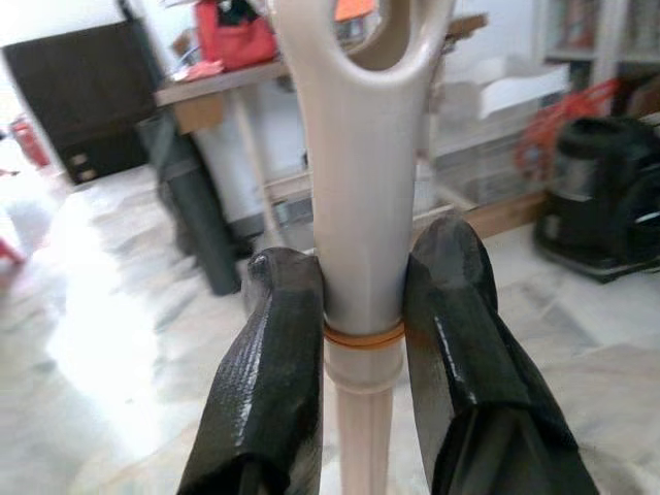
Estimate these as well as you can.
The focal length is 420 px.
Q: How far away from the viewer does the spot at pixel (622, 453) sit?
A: Somewhere near 84.8 centimeters.
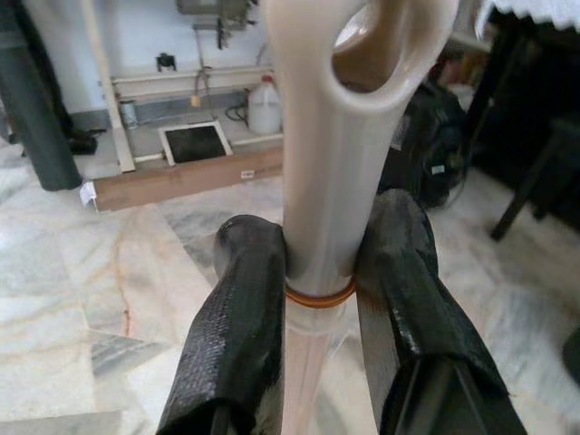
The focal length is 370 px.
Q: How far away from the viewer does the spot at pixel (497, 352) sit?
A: Somewhere near 97.3 centimeters.
